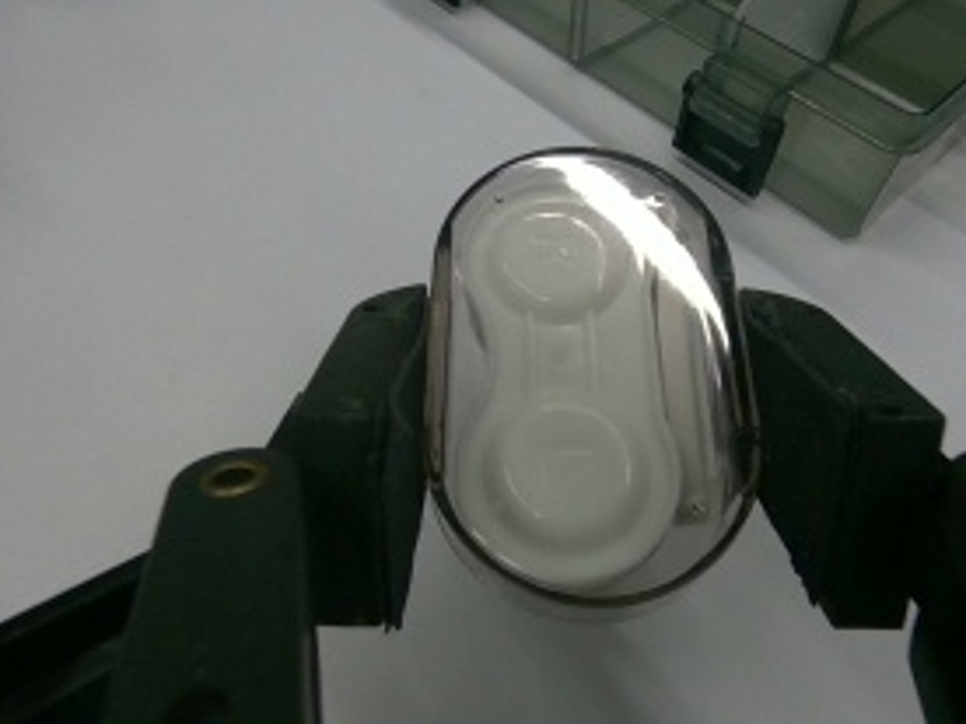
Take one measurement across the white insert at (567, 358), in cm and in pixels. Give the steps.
Actual size ≈ 4.2 cm
Edges: (567, 201), (567, 585)
Size in the image = 585 - 201 = 384 px
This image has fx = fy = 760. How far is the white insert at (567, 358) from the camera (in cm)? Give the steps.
Depth = focal length × actual size / size in the image = 760 × 4.2 / 384 = 8.3 cm
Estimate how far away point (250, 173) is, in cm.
20.0
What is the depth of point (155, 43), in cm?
23.4
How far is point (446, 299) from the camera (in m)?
0.087
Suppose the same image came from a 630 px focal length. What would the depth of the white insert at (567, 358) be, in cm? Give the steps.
Depth = focal length × actual size / size in the image = 630 × 4.2 / 384 = 6.9 cm
